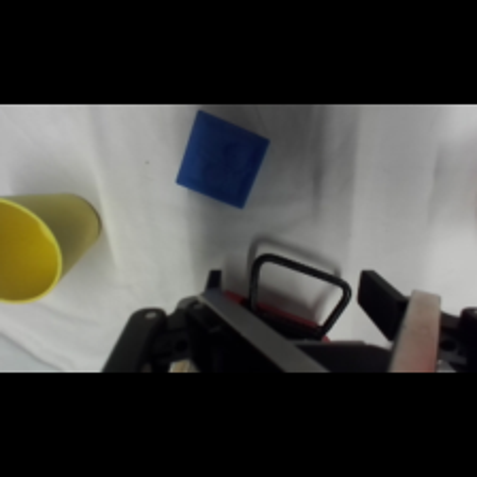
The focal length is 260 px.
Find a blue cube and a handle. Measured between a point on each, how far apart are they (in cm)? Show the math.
Blue cube: at (222, 158), depth ≈ 19.7 cm
Handle: at (299, 290), depth ≈ 28.6 cm
Gap in the image plane ≈ 14.2 cm
Depth gap = 28.6 − 19.7 = 8.9 cm
Total distance = √(gap in the image plane² + depth gap²) = √(14.2² + 8.9²) = 16.8 cm
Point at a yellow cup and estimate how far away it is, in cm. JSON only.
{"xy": [43, 245], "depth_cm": 25.2}
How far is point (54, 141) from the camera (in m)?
0.234
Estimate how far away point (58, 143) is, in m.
0.235
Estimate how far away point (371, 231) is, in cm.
26.8
